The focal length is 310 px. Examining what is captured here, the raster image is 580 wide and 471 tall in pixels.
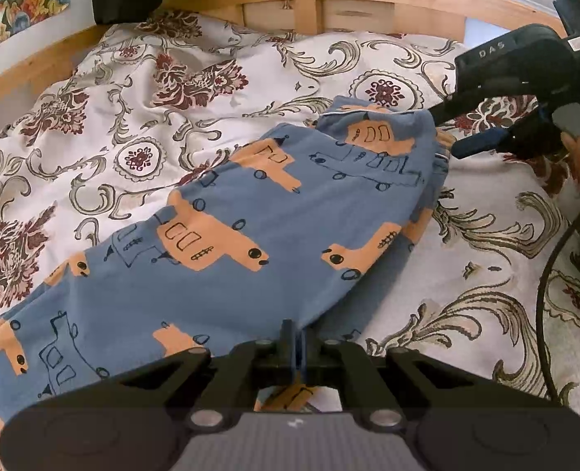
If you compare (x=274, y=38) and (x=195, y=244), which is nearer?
(x=195, y=244)

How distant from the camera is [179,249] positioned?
195 mm

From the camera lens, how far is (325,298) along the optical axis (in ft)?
0.561

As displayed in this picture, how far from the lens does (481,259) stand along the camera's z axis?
170 mm

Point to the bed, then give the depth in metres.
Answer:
(137, 106), 0.391 metres

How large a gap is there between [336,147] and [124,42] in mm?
501

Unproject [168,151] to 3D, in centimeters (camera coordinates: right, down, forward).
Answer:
(-13.6, -9.5, 31.6)

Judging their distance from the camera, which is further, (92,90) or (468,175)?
(92,90)

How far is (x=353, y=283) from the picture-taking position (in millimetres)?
175

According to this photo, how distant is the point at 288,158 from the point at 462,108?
0.146 meters

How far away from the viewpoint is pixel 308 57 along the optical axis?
1.137 feet

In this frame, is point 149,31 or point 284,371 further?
point 149,31

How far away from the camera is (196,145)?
31.5 centimetres

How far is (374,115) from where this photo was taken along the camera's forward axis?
0.857ft

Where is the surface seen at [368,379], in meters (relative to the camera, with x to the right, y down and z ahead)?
(0.021, 0.038, 0.073)

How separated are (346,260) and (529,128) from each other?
0.642 feet

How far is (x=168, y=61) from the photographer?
420 millimetres

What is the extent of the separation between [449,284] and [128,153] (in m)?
0.351
